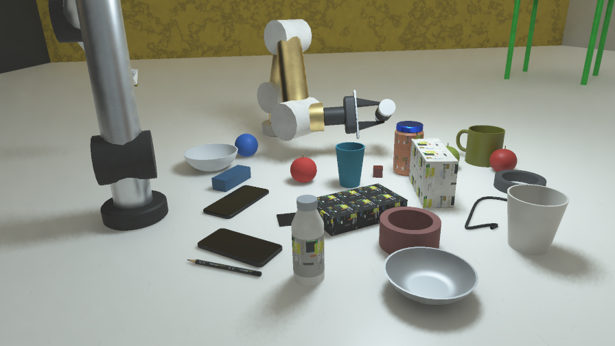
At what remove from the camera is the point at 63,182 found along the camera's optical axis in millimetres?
1053

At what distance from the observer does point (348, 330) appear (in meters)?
0.54

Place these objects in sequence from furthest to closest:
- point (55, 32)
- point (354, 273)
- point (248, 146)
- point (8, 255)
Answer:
point (248, 146) → point (55, 32) → point (8, 255) → point (354, 273)

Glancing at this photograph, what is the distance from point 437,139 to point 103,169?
70.5cm

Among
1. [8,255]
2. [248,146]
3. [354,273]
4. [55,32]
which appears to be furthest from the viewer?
[248,146]

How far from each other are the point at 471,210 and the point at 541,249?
0.17 meters

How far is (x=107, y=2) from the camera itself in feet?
2.38

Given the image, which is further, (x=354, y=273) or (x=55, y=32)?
(x=55, y=32)

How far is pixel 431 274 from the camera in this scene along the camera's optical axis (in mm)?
643

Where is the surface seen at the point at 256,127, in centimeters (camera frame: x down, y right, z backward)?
(-16.6, -18.6, -152.4)

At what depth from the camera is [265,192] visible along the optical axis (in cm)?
94.4

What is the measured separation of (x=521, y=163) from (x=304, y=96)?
1.976 feet

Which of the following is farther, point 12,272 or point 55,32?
point 55,32

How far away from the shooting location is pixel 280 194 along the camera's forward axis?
95.1 centimetres

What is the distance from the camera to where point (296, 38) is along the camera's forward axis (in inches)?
49.71

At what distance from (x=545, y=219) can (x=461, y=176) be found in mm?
373

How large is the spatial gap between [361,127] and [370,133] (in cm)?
28.6

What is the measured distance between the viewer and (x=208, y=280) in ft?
2.13

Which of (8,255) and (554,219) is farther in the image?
(8,255)

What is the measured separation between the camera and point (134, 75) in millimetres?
1097

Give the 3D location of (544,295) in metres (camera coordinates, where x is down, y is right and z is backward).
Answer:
(0.174, 0.337, -0.595)

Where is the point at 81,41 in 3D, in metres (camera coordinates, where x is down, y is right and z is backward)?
(-0.300, -0.515, -0.956)

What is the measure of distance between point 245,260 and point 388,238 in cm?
23.9
